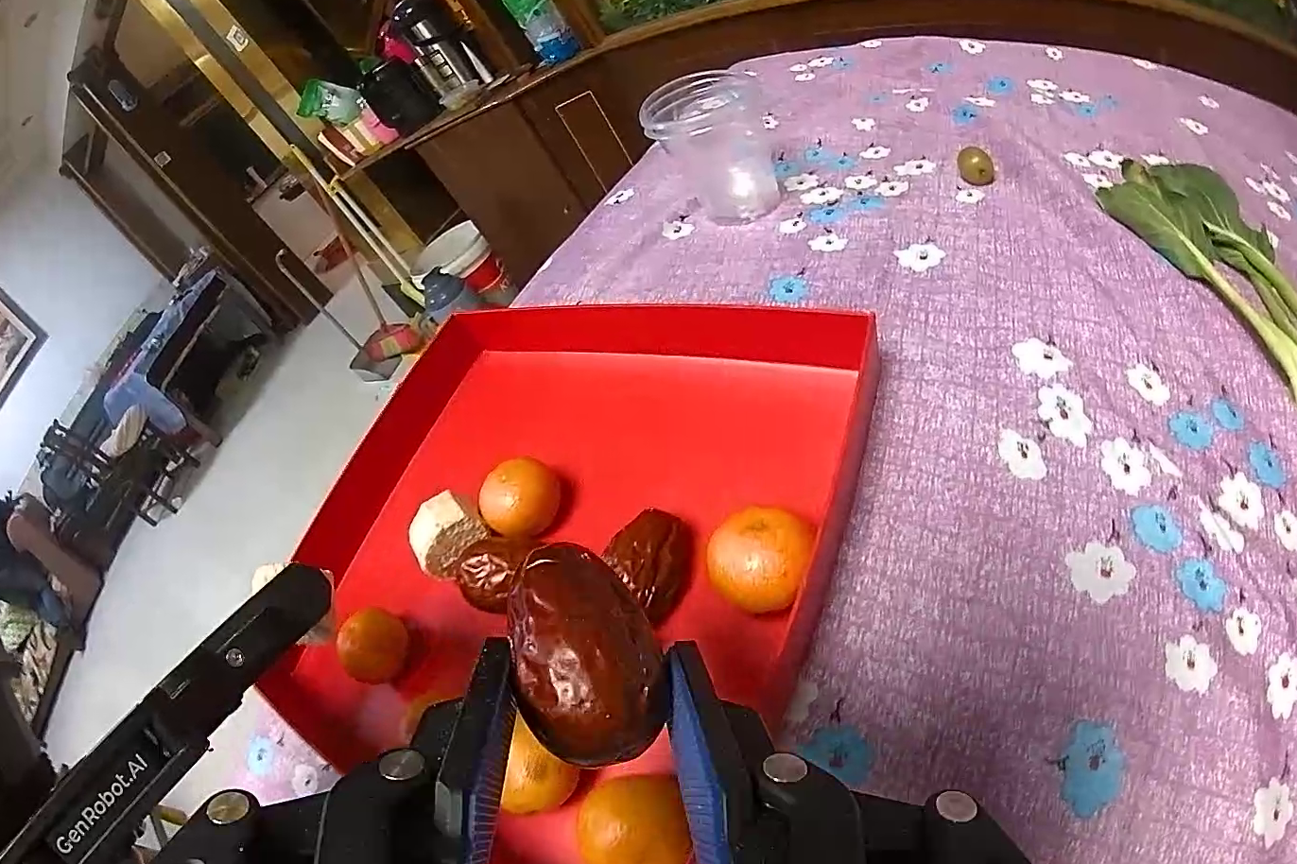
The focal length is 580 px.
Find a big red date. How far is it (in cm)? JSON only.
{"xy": [584, 656], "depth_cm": 10.3}
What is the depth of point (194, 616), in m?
2.05
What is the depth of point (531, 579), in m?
0.12
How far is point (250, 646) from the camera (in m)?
0.14
